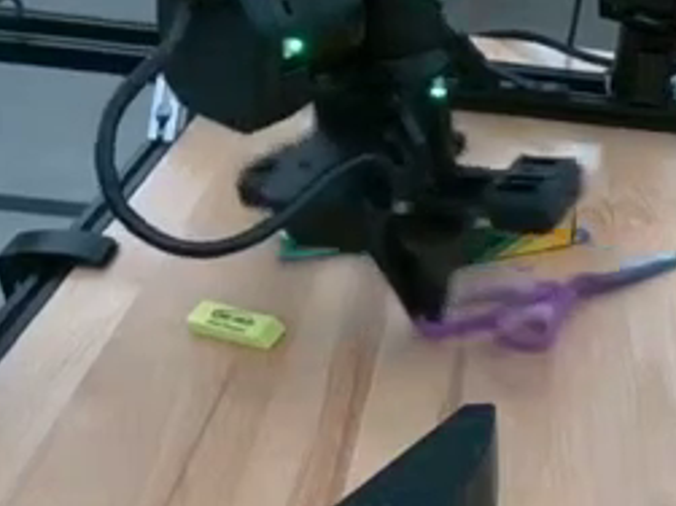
Measured from the camera, the closer of the spot at pixel (550, 426) and the spot at pixel (593, 262) is the spot at pixel (550, 426).
Measured from the camera, the closer of the spot at pixel (324, 49) and the spot at pixel (74, 176) is the spot at pixel (324, 49).
Measured from the camera, the closer of the spot at pixel (157, 125) and the spot at pixel (618, 370) is the spot at pixel (618, 370).
From the lens, the spot at pixel (653, 294) is about 51.1 centimetres away.
